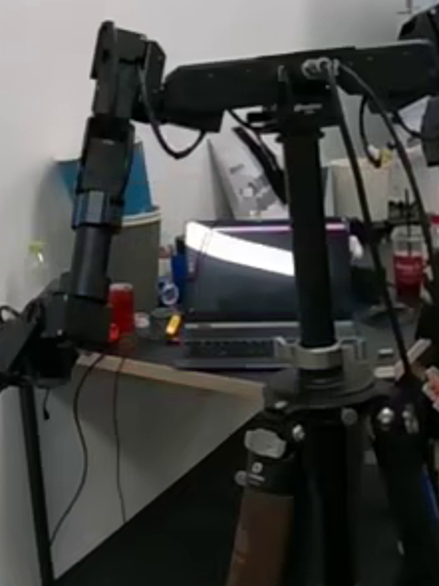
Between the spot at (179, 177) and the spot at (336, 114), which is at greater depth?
the spot at (179, 177)

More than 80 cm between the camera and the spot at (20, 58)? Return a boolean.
true

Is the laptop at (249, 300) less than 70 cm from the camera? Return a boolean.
false

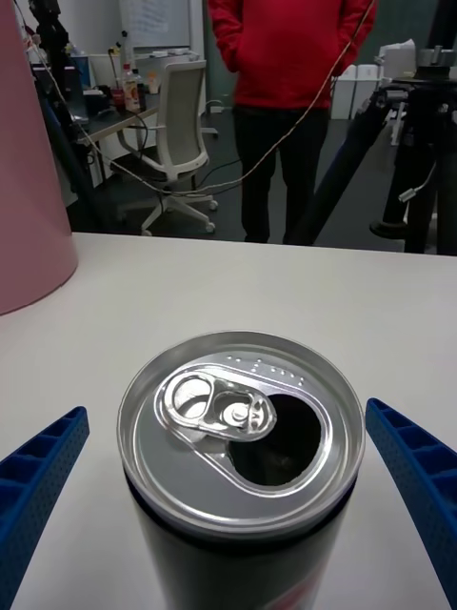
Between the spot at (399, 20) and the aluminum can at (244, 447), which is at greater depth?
the spot at (399, 20)

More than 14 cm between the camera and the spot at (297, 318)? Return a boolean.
true

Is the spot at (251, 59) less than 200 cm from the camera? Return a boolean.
true

